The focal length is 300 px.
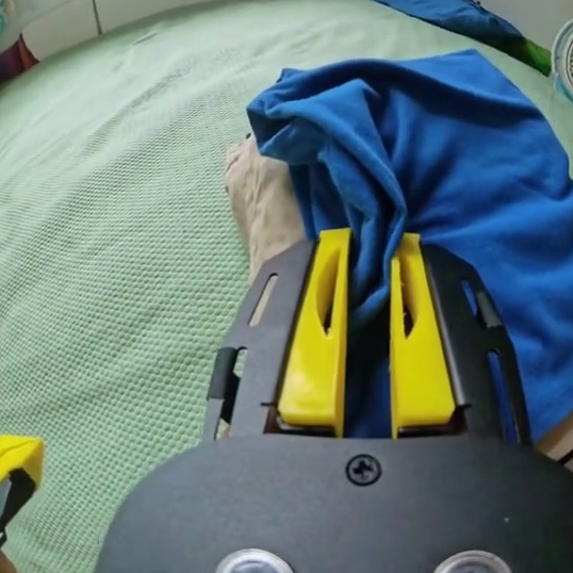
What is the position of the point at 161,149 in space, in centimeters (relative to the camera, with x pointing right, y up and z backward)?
(-20.1, 19.6, -41.8)

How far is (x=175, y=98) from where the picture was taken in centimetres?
49.8

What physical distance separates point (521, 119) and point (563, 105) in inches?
22.16

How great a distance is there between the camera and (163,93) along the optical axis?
0.523 metres

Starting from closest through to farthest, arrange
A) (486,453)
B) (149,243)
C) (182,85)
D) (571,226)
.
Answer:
(486,453) → (571,226) → (149,243) → (182,85)

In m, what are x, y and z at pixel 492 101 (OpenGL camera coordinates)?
(0.150, 0.141, -0.159)

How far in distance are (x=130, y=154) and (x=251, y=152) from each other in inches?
11.12

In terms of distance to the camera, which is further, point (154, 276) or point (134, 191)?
point (134, 191)

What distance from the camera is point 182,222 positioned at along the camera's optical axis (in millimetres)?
342

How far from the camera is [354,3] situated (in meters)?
0.795

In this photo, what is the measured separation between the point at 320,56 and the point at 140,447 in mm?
731

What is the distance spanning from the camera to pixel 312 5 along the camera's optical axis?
0.799 meters

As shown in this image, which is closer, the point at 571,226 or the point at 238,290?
the point at 571,226

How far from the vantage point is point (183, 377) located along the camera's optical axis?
0.879 ft

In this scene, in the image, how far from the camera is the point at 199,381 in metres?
0.264

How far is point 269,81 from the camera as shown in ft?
1.602

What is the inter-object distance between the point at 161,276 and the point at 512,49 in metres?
1.137

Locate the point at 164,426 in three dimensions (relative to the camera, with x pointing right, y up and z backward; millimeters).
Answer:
(-115, -124, -252)

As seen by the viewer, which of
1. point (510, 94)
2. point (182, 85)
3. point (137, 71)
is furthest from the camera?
point (137, 71)

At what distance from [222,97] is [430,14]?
807 mm

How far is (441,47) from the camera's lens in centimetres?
54.0

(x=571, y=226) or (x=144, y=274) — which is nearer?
(x=571, y=226)

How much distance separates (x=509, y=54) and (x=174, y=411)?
1.196 m
